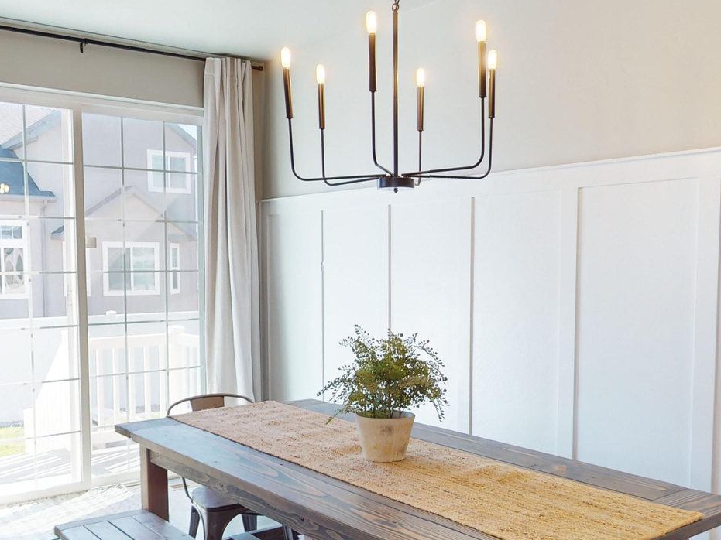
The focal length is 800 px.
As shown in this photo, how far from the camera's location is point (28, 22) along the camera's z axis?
14.3ft

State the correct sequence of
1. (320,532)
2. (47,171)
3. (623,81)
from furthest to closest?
(47,171) → (623,81) → (320,532)

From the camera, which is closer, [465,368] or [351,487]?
[351,487]

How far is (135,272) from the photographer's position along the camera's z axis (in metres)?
4.91

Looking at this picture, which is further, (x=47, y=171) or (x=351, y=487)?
(x=47, y=171)

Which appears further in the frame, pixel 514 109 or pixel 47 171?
pixel 47 171

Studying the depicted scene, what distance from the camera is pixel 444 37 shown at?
3996 millimetres

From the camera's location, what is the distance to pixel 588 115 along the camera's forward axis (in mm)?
3353

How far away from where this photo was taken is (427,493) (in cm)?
218

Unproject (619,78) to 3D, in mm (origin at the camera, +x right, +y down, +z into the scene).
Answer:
(1040, -763, 3241)

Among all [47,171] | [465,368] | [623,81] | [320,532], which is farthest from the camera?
[47,171]

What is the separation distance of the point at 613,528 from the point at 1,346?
367cm

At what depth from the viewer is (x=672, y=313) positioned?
3.04m

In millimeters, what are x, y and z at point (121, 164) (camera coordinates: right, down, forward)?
(-1452, -634, 4890)

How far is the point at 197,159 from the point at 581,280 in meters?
2.81

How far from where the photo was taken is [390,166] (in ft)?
14.0

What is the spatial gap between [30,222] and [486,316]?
2641mm

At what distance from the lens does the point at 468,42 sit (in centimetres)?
387

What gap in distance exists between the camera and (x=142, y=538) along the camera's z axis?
2706 millimetres

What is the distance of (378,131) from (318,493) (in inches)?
96.8

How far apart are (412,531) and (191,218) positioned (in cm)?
359

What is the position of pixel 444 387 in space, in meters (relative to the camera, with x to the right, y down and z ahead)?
(0.44, 0.62, 4.12)

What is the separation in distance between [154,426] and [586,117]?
2173 millimetres
